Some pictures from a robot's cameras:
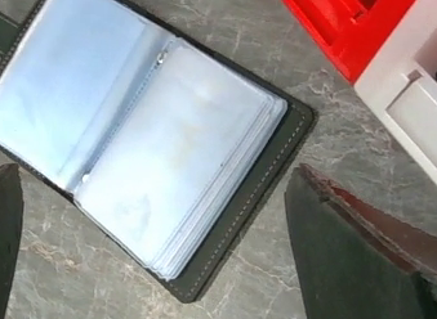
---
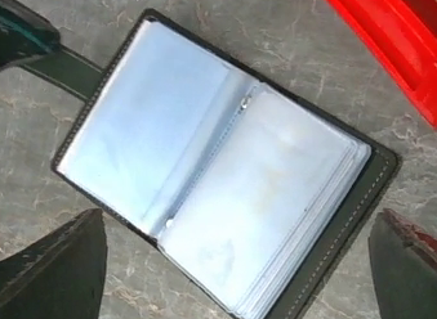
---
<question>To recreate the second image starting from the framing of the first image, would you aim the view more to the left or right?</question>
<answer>left</answer>
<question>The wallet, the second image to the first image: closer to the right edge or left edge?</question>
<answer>left edge</answer>
